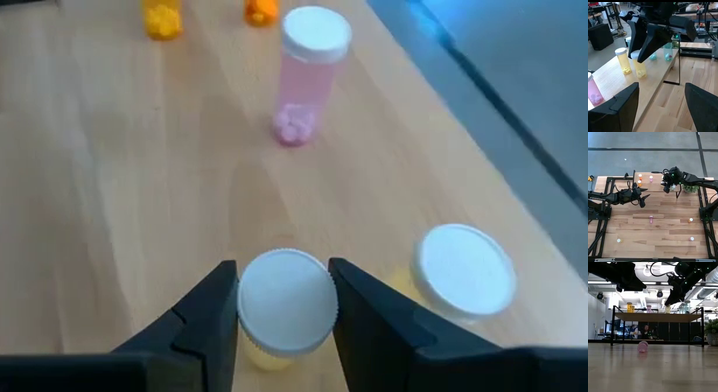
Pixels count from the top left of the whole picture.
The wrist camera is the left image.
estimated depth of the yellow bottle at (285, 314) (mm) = 88
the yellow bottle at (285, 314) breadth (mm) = 24
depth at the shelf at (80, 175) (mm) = 347
